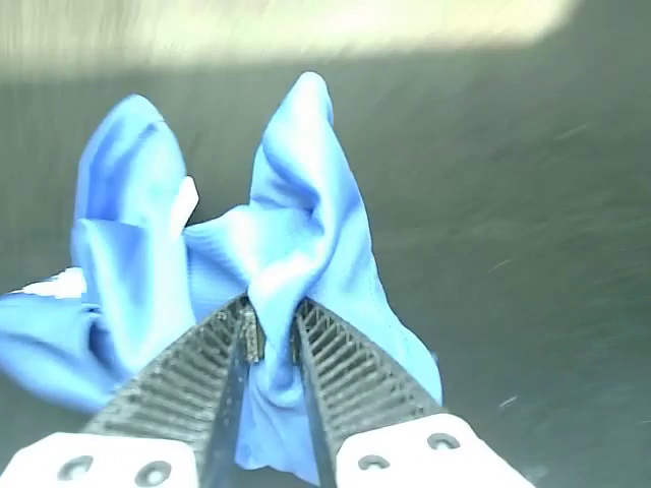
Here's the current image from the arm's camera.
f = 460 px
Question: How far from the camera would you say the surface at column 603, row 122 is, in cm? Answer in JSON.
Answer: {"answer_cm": 26.2}

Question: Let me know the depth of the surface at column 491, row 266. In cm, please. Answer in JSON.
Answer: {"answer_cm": 26.8}

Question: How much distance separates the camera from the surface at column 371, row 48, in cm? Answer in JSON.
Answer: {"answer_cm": 27.2}

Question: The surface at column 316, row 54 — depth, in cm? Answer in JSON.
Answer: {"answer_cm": 27.6}

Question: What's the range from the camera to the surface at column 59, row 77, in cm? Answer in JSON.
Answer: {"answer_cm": 29.5}

